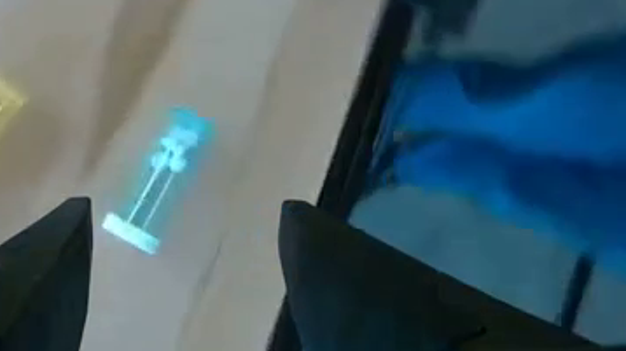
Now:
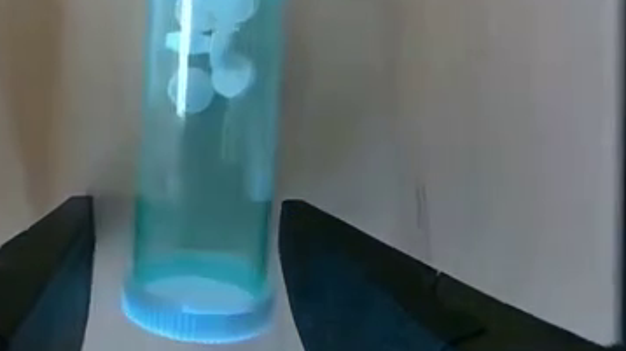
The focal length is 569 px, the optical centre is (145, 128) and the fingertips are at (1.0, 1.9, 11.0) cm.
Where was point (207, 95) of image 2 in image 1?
[166, 166]
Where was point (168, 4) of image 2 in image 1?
[168, 128]
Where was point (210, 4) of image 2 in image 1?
[182, 135]
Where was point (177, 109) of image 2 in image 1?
[153, 167]
